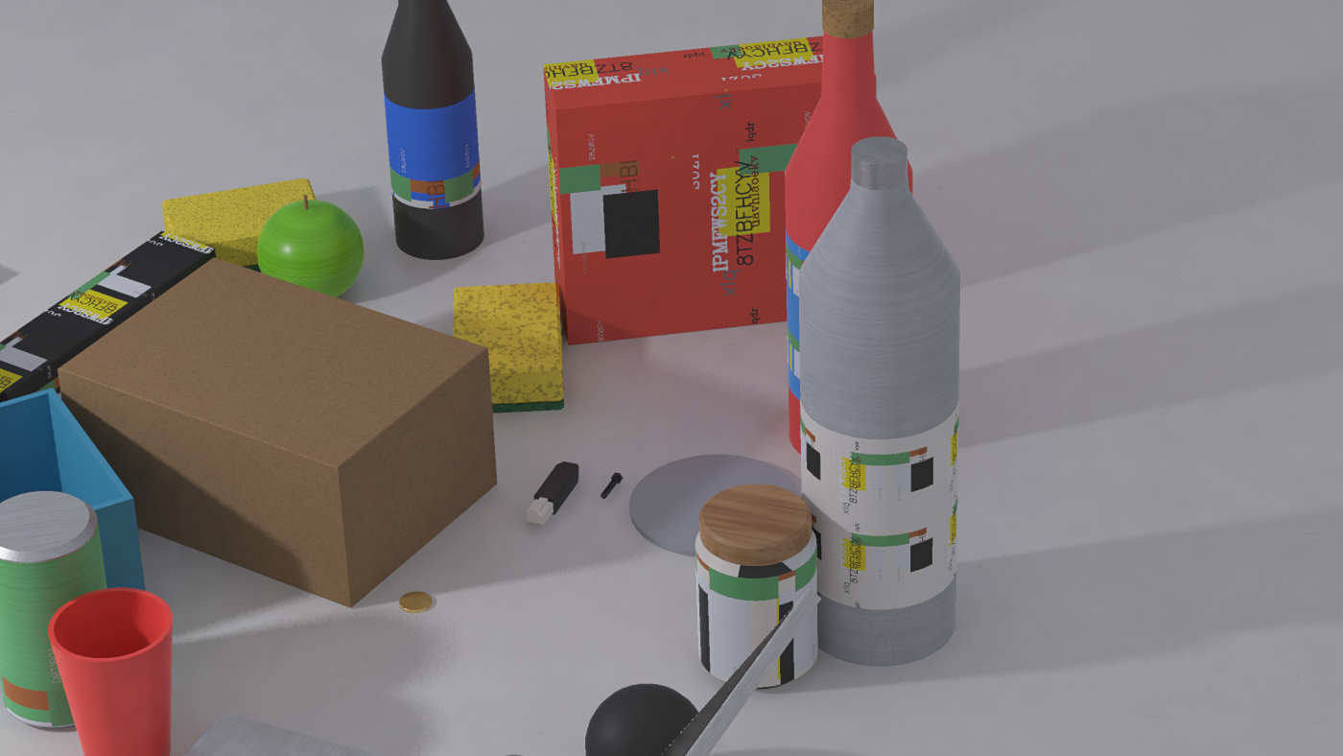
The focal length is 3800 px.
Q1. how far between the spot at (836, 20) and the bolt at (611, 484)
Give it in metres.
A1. Around 0.33 m

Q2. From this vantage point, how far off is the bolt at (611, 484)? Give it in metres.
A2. Around 2.31 m

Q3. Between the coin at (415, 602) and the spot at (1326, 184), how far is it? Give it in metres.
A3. Around 0.75 m

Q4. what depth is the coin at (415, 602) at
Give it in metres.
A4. Around 2.22 m

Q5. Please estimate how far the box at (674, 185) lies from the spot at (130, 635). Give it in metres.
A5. Around 0.50 m

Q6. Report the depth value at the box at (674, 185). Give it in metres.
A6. Around 2.40 m

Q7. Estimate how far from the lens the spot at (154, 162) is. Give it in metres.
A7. Around 2.67 m

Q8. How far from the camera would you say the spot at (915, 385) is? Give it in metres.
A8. Around 2.06 m

